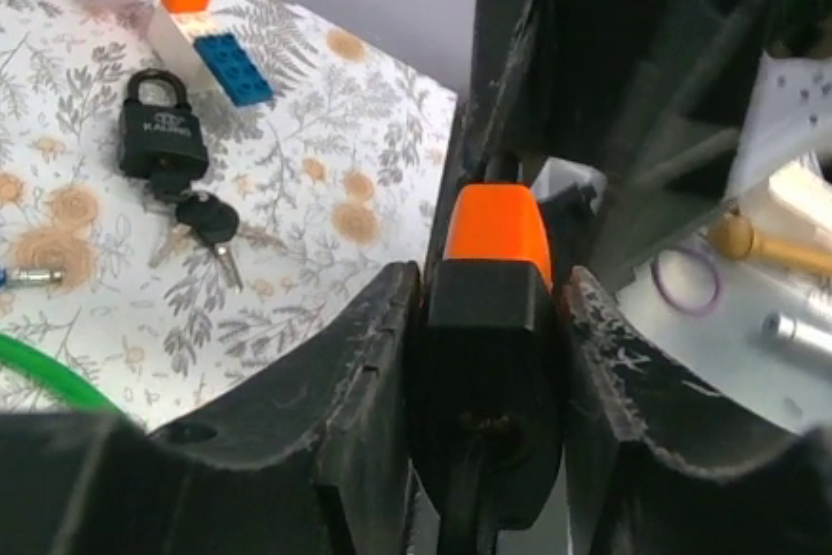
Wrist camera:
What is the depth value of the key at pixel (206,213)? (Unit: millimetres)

Around 543 millimetres

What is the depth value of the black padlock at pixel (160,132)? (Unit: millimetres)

Around 555 millimetres

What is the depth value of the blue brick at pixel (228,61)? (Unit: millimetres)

Around 606 millimetres

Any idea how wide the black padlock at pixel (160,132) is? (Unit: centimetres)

Around 5.1 centimetres

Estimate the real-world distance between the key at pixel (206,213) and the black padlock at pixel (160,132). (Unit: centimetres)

Around 6.7 centimetres

